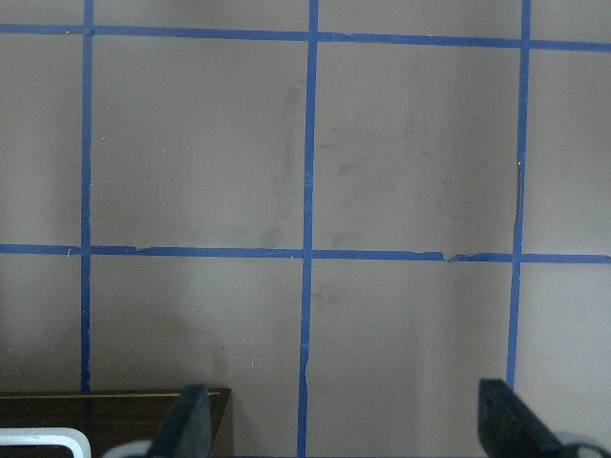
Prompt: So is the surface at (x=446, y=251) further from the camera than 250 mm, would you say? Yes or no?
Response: Yes

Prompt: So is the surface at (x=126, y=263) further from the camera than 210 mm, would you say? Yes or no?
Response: Yes

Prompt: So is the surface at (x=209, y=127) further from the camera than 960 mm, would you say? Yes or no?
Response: No

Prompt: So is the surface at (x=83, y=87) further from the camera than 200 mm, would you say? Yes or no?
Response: Yes

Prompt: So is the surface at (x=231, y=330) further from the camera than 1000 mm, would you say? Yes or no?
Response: No

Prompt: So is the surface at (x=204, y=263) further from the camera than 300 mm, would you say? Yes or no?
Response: Yes

